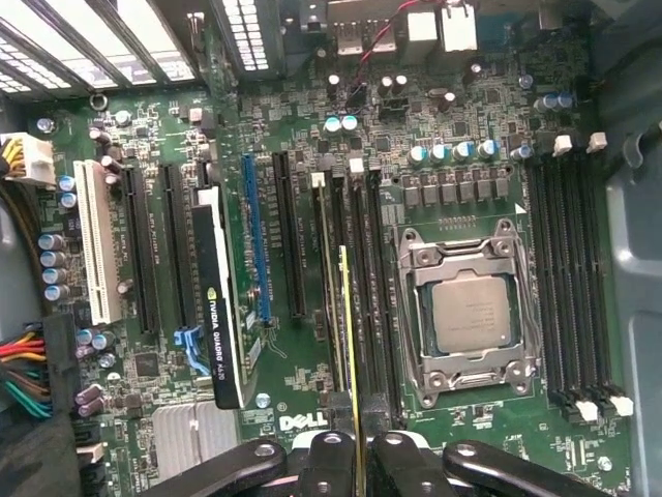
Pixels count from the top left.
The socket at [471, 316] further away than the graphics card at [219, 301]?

Yes

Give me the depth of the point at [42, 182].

21.3 centimeters

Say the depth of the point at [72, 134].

22.4 centimeters

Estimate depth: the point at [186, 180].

22.8 centimeters

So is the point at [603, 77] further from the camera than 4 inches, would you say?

Yes

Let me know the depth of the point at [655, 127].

20.5 centimeters

